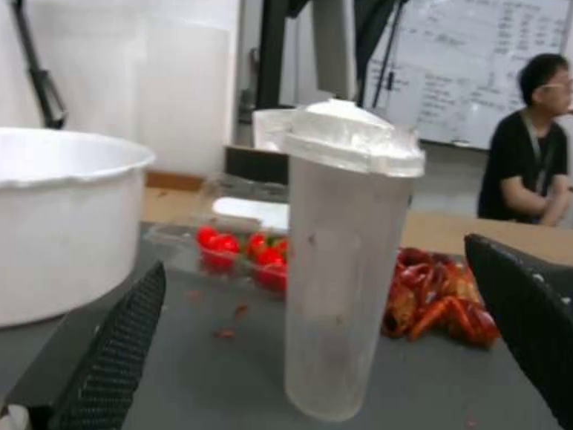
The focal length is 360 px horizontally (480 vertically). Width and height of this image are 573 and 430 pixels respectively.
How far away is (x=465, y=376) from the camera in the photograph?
297 millimetres

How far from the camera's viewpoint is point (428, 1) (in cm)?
249.0

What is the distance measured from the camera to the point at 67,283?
0.294 m

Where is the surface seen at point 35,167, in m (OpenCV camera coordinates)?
(-0.291, -0.041, 0.411)

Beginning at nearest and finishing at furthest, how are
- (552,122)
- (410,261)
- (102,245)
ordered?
(102,245) < (410,261) < (552,122)

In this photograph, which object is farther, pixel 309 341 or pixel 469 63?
pixel 469 63

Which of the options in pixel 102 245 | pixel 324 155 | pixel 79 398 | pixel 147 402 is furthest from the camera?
pixel 102 245

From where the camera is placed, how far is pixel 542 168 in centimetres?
191.0

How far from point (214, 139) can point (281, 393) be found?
512mm

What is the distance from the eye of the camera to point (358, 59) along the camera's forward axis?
4.242ft

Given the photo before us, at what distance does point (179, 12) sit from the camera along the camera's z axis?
0.671 metres

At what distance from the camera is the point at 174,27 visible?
0.667 metres

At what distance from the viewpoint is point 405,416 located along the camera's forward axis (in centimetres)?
25.2

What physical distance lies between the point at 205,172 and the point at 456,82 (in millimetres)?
2423

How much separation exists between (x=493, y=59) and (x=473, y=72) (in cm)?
16.2

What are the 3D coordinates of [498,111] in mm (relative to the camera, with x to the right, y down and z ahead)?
(1561, -572, 2676)

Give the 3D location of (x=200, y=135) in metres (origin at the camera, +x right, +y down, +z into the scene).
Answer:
(-0.167, -0.115, 0.701)

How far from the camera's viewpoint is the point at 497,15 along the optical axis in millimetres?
2560

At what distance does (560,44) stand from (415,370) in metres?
3.176

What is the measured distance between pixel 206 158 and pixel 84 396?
0.657 m

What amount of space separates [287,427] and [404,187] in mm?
135

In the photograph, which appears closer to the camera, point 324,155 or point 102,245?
point 324,155

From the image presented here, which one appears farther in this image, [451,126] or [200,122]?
[451,126]
